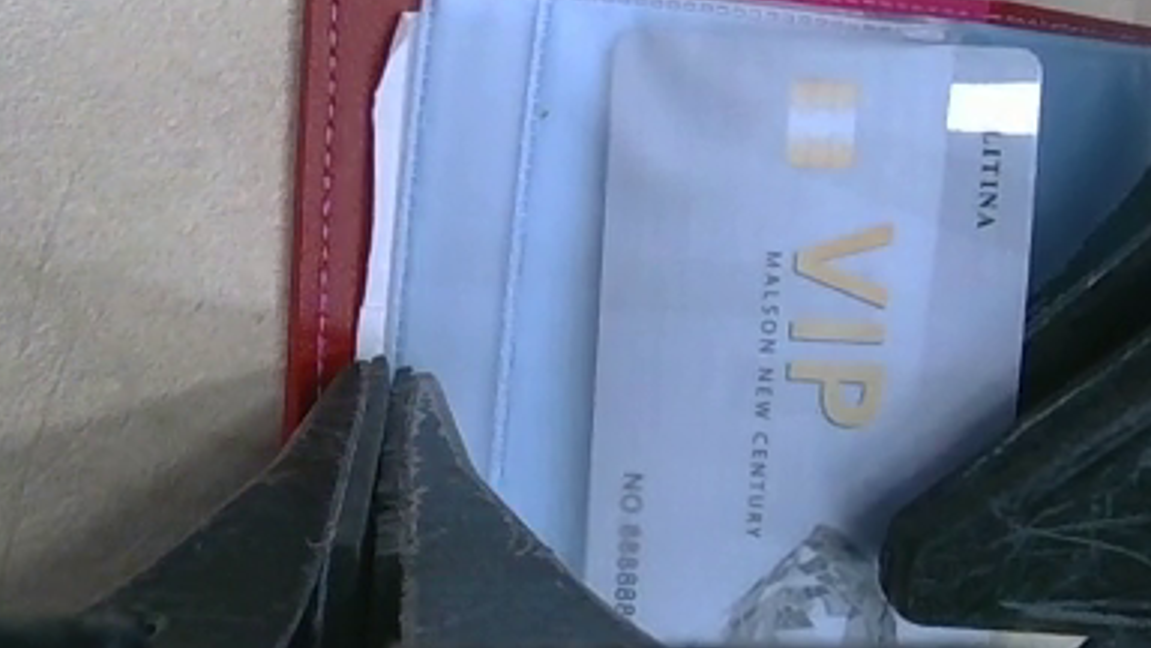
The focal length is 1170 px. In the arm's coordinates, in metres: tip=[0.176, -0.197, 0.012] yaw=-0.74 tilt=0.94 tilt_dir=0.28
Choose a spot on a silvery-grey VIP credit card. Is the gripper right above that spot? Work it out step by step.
Silvery-grey VIP credit card: at (813, 193)
Going straight down, the gripper lands at: (357, 384)
Gap right in the picture ≈ 0.041 m
Gap up in the picture ≈ 0.026 m
Picture right, in the arm's axes = (cos(yaw), sin(yaw)) = (cos(-0.74), sin(-0.74)) = (0.738, -0.674)
Picture up, in the arm's axes = (-sin(yaw), cos(yaw)) = (0.674, 0.738)
Move = gap right · picture right + gap up · picture up = 0.041 · (0.738, -0.674) + 0.026 · (0.674, 0.738) = (0.048, -0.008) m
New position = tip + move = (0.176, -0.197) + (0.048, -0.008) = (0.224, -0.205) m
Distance to move = √(0.048² + (-0.008)²) = 0.049 m
Lined up (within 0.02 m)? 0.049 ≥ 0.02, so no
